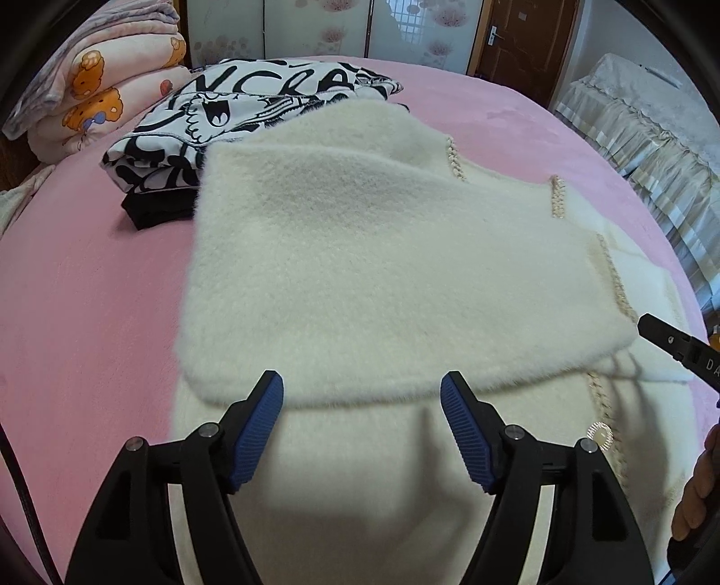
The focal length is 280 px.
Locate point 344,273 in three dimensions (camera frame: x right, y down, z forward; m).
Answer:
(-0.009, -0.019, 0.169)

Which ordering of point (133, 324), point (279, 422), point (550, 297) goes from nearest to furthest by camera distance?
1. point (279, 422)
2. point (133, 324)
3. point (550, 297)

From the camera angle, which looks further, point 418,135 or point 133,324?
point 418,135

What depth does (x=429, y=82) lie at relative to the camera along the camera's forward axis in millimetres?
640

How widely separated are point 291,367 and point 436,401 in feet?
0.254

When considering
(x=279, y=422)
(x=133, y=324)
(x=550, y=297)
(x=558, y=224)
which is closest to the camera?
(x=279, y=422)

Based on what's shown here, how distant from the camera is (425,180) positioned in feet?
0.666

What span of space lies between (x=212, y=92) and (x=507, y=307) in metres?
0.363

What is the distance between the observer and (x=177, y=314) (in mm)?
166

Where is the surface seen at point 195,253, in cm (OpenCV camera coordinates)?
(-10.3, -3.3, 15.2)

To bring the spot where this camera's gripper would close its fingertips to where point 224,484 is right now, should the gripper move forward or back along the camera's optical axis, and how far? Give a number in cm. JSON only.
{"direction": "back", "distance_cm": 7.3}

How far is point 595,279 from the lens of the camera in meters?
0.207

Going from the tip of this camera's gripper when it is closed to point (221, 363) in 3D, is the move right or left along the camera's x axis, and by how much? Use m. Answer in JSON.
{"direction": "left", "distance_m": 0.071}

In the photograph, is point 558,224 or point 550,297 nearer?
point 550,297

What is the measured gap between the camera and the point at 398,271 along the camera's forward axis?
17.7 centimetres

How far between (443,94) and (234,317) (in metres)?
0.753

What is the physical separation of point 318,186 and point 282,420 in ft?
0.487

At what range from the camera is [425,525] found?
10.2 cm

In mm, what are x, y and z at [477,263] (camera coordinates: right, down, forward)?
(87, -31, 190)

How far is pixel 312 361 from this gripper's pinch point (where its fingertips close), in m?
0.026

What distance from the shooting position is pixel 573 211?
10.28 inches

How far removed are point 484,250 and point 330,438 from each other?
17.1 centimetres

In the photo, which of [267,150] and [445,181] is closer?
[267,150]

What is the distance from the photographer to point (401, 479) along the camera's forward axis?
0.377ft

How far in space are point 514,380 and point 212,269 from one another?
195mm

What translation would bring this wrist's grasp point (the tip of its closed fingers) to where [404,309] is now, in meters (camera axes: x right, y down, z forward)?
(0.027, -0.032, 0.032)

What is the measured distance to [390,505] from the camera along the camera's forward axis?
10.8 cm
